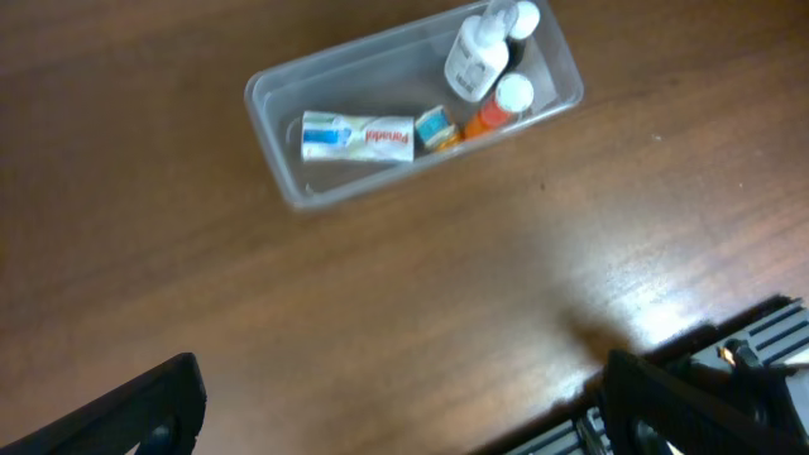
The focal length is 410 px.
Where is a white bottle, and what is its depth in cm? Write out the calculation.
Location: (478, 54)
Edges: (458, 36), (507, 59)
Size in the image = √((507 - 458)² + (59 - 36)²) = 54 px
True size ≈ 5.6 cm
Depth = focal length × true size / size in the image = 410 × 5.6 / 54 = 42.5 cm
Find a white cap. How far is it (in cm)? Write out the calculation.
Location: (515, 89)
Edges: (514, 72), (514, 113)
Size in the image = 113 - 72 = 41 px
True size ≈ 3.7 cm
Depth = focal length × true size / size in the image = 410 × 3.7 / 41 = 37.0 cm
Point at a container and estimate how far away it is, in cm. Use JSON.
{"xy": [374, 76], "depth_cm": 47.6}
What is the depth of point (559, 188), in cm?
51.6
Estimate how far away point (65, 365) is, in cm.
42.2
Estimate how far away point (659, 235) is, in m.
0.53
